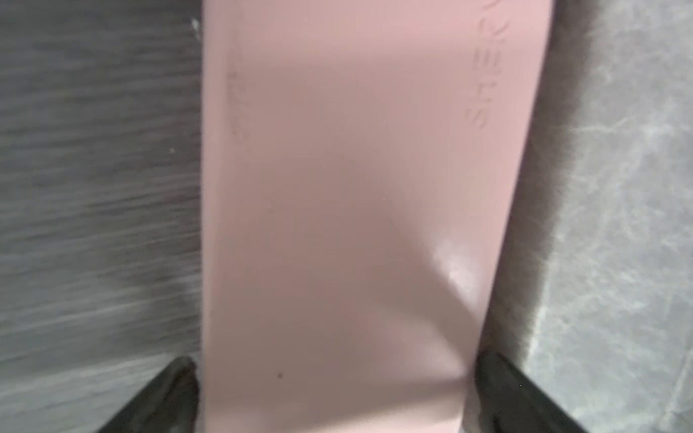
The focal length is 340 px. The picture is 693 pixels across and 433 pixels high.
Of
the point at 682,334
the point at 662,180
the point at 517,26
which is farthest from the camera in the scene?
the point at 682,334

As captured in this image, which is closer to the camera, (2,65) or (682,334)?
(2,65)

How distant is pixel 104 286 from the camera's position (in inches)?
3.50

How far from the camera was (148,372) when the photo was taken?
10.1 cm

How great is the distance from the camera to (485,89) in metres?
0.065

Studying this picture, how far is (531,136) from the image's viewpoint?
0.078 meters

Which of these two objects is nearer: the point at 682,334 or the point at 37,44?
the point at 37,44

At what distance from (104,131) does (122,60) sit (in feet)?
0.053

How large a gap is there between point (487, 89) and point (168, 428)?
100 mm

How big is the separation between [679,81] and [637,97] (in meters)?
0.011

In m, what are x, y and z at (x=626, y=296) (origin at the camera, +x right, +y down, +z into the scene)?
(0.072, 0.019, 0.093)

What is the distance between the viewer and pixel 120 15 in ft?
0.227

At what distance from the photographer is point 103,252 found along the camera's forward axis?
0.282ft

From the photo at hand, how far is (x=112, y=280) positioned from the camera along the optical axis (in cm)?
8.9

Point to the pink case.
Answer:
(362, 128)

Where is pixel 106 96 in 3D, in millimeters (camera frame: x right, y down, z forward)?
(-56, -26, 74)

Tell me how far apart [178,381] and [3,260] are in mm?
51

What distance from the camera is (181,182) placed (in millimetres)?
85
